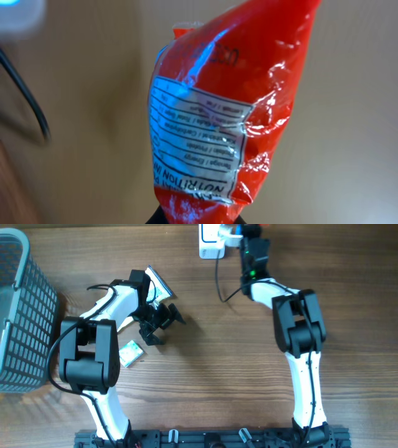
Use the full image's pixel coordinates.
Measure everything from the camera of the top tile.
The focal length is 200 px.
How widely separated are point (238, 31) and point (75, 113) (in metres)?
0.17

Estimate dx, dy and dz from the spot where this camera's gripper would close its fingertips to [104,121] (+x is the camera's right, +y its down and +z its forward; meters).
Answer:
(-0.083, -0.026, 0.087)

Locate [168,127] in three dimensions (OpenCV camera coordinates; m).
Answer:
(-0.009, 0.005, 0.067)

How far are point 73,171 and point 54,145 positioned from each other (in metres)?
0.03

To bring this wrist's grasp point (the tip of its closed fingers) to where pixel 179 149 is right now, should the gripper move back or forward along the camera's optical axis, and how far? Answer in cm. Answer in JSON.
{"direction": "back", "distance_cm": 2.8}

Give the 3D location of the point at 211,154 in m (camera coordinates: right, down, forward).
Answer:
(0.005, 0.014, 0.065)

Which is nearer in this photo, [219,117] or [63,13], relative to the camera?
[219,117]

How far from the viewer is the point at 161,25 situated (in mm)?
153

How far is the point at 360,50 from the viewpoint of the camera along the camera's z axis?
18.2 centimetres

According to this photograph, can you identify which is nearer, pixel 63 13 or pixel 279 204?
pixel 63 13

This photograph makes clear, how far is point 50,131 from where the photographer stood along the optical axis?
179 millimetres

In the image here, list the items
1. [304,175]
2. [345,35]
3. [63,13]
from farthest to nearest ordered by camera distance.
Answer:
1. [304,175]
2. [345,35]
3. [63,13]

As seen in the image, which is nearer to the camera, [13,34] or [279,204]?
[13,34]

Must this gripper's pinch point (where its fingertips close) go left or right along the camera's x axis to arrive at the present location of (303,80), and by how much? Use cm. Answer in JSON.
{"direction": "right", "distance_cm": 9.8}

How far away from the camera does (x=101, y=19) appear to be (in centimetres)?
14.6

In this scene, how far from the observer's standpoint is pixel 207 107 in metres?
0.06

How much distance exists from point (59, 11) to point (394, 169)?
41.3 cm

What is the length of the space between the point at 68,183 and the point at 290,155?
0.24 metres

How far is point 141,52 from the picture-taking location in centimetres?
16.0

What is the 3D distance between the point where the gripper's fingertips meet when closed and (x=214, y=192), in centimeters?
3.2

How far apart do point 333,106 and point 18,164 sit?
311 millimetres

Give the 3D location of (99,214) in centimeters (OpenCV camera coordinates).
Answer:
(-11.2, 11.8, 22.9)

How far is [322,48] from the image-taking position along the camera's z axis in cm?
17.4

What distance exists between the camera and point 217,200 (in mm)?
66

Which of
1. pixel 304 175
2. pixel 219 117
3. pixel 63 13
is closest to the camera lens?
pixel 219 117

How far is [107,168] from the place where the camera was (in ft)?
0.67
